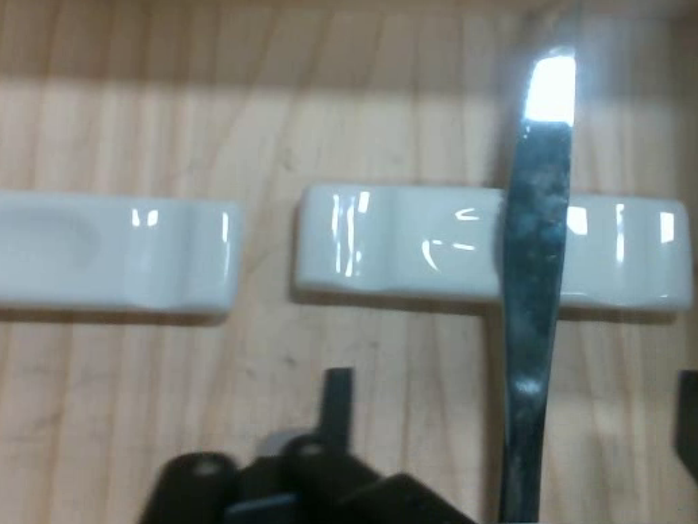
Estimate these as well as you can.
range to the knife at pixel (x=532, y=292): 234 millimetres
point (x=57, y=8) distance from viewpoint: 270 millimetres
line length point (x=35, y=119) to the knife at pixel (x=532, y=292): 162 millimetres
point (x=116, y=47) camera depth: 267 millimetres
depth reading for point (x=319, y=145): 258 millimetres
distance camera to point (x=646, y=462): 233 millimetres
